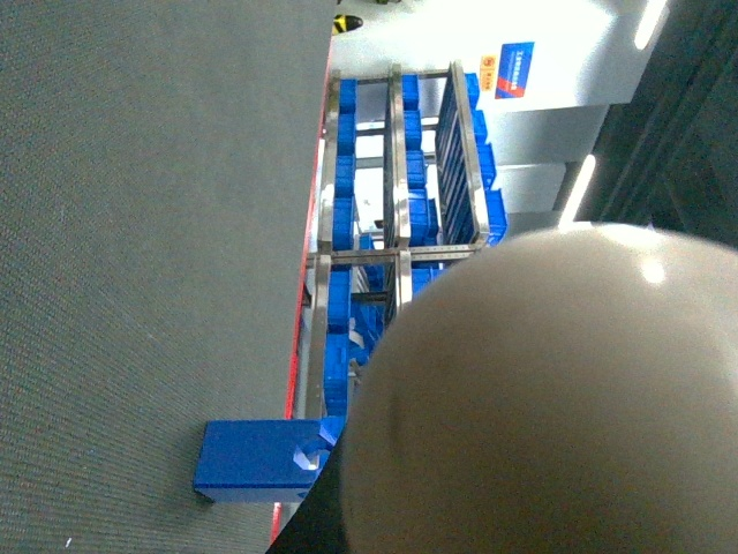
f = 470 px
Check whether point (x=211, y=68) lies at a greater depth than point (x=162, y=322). Yes
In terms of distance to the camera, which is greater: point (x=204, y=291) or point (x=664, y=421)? Point (x=204, y=291)
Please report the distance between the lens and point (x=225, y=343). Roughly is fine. 38 centimetres
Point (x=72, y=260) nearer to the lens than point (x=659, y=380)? No
